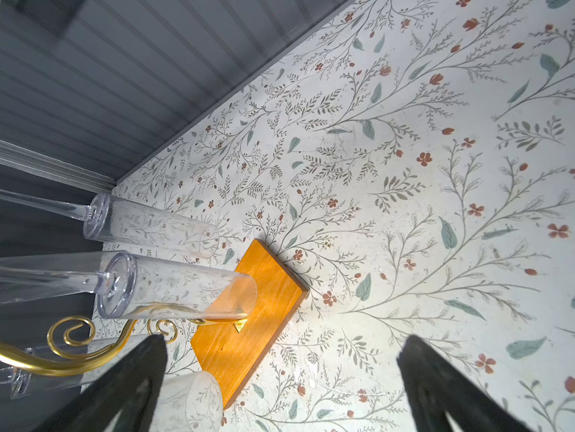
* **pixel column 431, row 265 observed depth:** 27.6 cm
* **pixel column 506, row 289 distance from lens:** 23.8 cm
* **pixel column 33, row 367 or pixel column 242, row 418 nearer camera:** pixel column 33, row 367
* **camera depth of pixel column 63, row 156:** 73.1 cm
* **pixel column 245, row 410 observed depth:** 36.1 cm
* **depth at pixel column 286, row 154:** 43.3 cm
